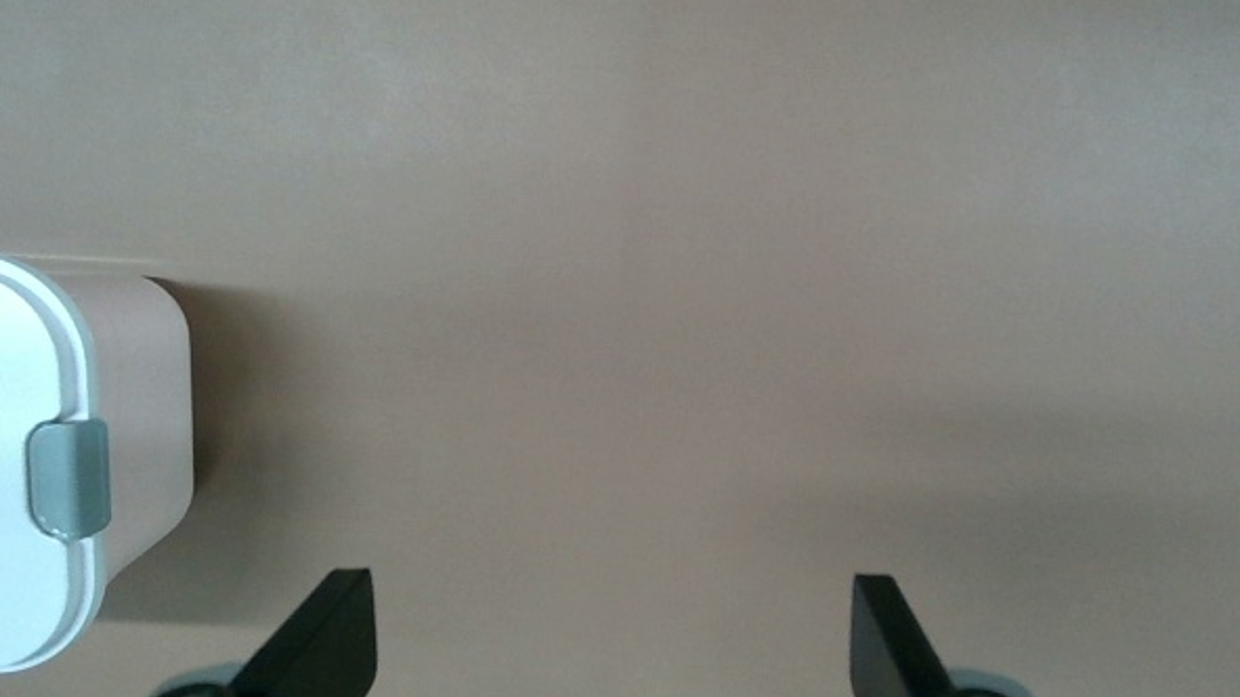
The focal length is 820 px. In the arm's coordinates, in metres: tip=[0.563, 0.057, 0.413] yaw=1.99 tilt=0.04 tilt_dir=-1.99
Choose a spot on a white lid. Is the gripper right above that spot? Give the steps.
White lid: pixel (53, 462)
Spot straight below the gripper: (672, 333)
Gap right in the picture ≈ -0.316 m
Gap up in the picture ≈ -0.042 m
Picture right, in the arm's axes = (cos(yaw), sin(yaw)) = (cos(1.99), sin(1.99)) = (-0.407, 0.913)
Picture up, in the arm's axes = (-sin(yaw), cos(yaw)) = (-0.913, -0.407)
Move = gap right · picture right + gap up · picture up = -0.316 · (-0.407, 0.913) + (-0.042) · (-0.913, -0.407) = (0.167, -0.271) m
Target = tip + move = (0.563, 0.057) + (0.167, -0.271) = (0.730, -0.214) m
Length of the move = √(0.167² + (-0.271)²) = 0.318 m
Lined up (within 0.02 m)? 0.318 ≥ 0.02, so no
